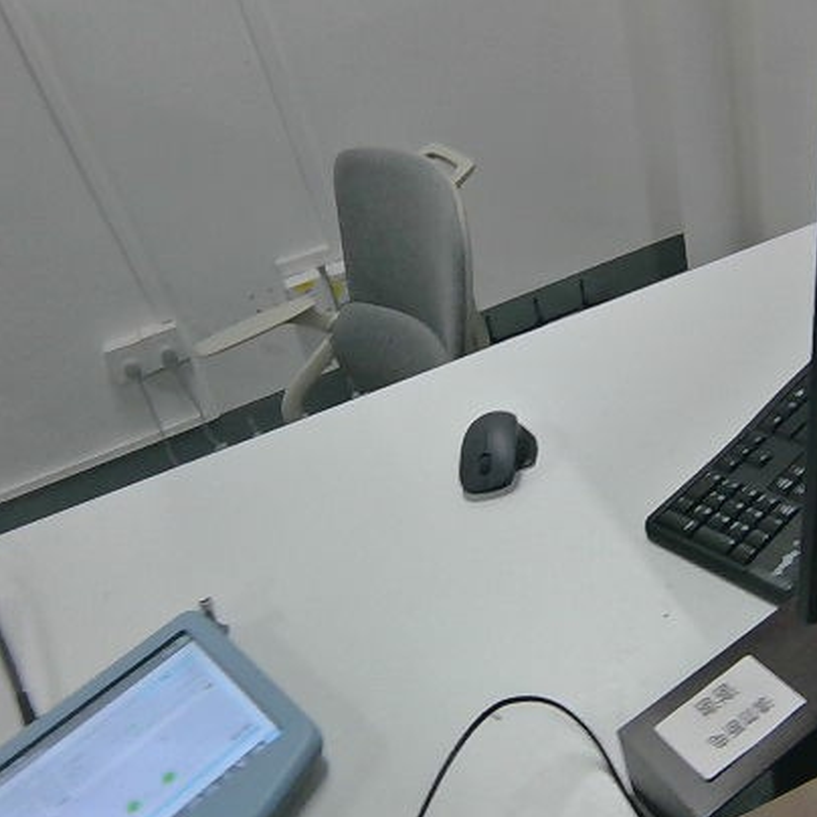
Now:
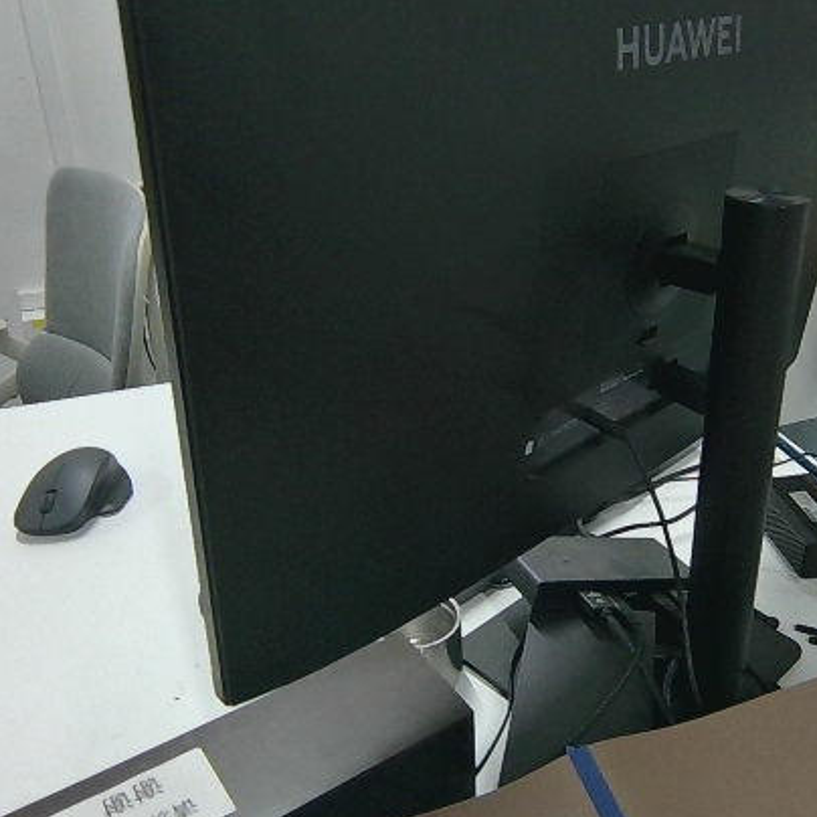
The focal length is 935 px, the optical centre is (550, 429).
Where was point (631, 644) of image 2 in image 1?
out of view
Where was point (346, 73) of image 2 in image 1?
out of view
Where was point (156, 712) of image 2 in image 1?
[655, 628]
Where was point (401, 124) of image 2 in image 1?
out of view
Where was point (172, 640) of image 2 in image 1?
[637, 567]
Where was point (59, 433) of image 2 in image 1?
[448, 400]
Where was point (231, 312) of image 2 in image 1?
out of view
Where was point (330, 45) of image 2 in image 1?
out of view
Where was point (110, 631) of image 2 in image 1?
[582, 566]
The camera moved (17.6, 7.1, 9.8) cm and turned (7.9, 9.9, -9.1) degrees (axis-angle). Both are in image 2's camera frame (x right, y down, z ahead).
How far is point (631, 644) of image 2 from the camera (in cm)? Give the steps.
In image 1: out of view, so can't triangulate
Depth by eye ≈ 59.3 cm
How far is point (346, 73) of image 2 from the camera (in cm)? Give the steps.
In image 1: out of view, so can't triangulate
Depth by eye ≈ 32.3 cm
